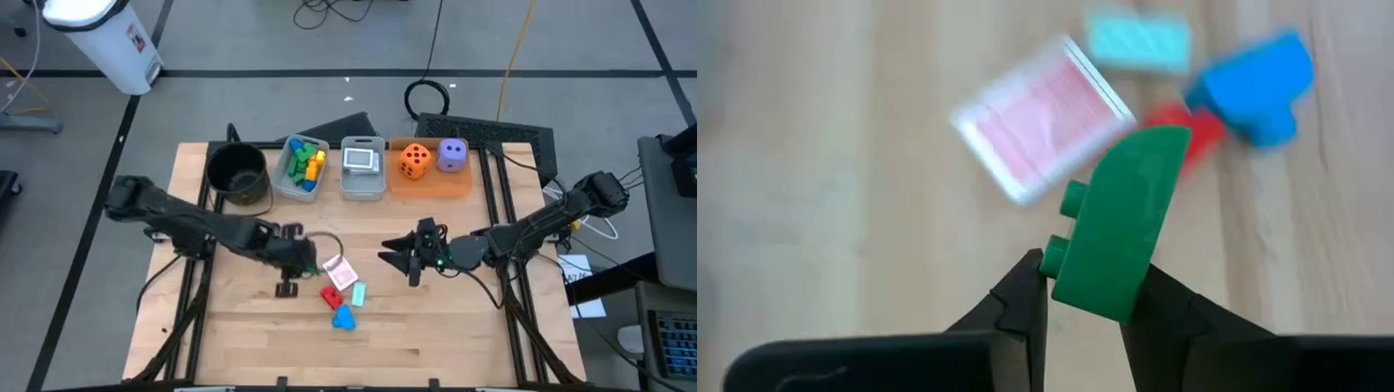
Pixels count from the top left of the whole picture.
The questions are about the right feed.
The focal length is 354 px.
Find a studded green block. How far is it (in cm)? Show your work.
Pixel: (1116, 235)
Opposite edges: (1080, 307), (1139, 131)
Span in the image = sqrt((1139 - 1080)**2 + (307 - 131)**2) = 186 px
Actual span ~ 4.3 cm
Depth = focal length * actual span / span in the image = 354 * 4.3 / 186 = 8.2 cm
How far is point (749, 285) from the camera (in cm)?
22.5
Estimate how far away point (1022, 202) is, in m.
0.228
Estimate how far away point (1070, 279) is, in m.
0.082
